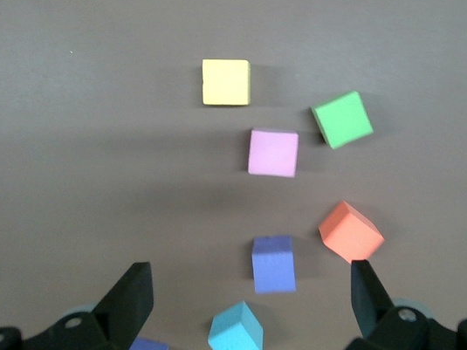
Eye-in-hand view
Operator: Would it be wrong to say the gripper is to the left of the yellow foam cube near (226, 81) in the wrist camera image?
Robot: Yes.
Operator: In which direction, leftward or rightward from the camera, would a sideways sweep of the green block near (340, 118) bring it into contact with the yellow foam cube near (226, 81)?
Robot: Leftward.
